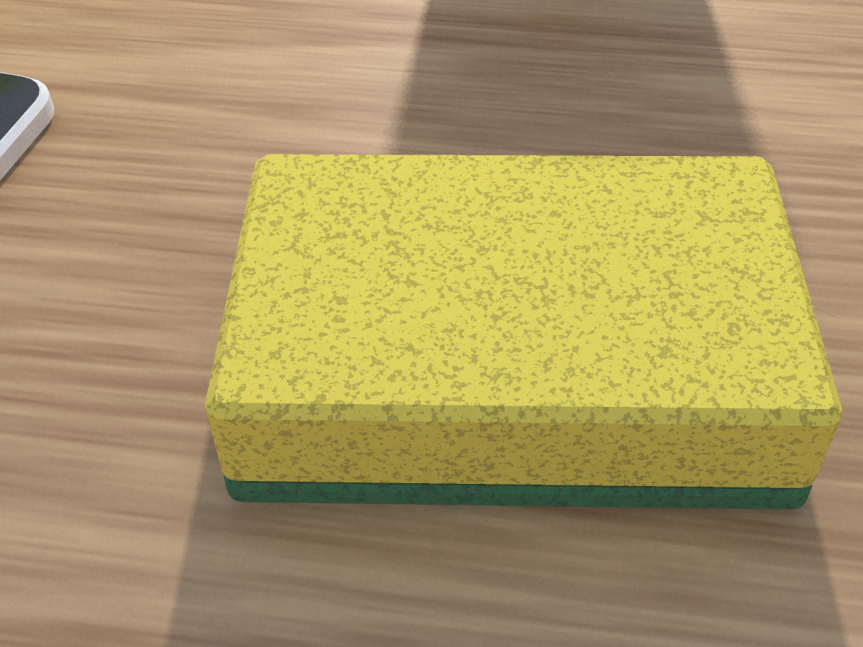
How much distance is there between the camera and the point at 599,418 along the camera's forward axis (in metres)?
0.186

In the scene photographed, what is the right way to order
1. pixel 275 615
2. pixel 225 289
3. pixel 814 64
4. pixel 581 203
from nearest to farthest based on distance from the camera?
1. pixel 275 615
2. pixel 581 203
3. pixel 225 289
4. pixel 814 64

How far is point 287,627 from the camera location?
0.190 metres

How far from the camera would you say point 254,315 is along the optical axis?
0.201 meters

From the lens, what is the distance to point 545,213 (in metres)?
0.219

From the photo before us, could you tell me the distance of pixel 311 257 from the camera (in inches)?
8.31

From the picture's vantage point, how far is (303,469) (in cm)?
19.8

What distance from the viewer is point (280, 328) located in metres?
0.199

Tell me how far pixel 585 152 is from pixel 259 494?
4.94 inches

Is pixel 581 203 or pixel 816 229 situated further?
pixel 816 229

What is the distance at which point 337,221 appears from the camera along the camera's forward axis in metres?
0.218

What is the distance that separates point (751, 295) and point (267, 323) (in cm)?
8.9

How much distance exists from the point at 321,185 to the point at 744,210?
0.085 meters

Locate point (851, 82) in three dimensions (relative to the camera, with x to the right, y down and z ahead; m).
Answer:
(0.112, -0.065, 0.295)

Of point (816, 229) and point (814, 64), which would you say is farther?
point (814, 64)

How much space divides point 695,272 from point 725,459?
0.120 feet

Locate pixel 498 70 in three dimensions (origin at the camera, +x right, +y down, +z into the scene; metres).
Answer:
(0.018, -0.069, 0.301)

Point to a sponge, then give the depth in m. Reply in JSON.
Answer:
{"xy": [519, 335], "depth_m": 0.197}
